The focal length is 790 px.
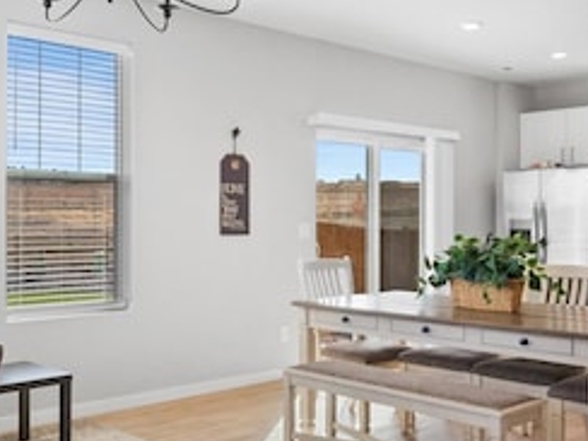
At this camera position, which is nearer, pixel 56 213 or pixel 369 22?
pixel 56 213

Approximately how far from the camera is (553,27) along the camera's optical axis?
237 inches

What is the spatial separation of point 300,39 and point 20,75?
236 cm

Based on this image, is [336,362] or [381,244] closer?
[336,362]

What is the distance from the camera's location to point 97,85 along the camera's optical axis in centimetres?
494

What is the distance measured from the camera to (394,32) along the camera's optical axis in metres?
6.14

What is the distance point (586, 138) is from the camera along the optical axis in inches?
310

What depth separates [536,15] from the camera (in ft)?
18.6

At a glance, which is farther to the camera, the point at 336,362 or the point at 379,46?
the point at 379,46

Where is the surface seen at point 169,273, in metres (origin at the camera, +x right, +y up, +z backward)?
(-0.84, -0.35, -5.23)

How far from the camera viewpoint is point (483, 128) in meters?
8.14

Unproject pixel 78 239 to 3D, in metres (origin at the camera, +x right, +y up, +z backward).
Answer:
(-1.35, -0.12, -4.83)

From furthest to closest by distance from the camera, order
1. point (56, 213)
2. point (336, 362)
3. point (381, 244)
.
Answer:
point (381, 244)
point (56, 213)
point (336, 362)

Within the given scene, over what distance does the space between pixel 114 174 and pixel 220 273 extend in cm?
107

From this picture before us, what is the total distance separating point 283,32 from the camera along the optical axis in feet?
19.7

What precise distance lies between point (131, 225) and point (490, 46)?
347 centimetres

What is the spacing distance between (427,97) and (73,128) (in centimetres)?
371

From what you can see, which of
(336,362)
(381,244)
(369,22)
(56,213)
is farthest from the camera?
(381,244)

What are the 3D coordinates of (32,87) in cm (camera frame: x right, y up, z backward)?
(-157, 79, -461)

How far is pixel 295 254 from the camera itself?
20.1 ft

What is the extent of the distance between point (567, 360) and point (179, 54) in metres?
3.20

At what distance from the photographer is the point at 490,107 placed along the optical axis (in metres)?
8.23

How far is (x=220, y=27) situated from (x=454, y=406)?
130 inches
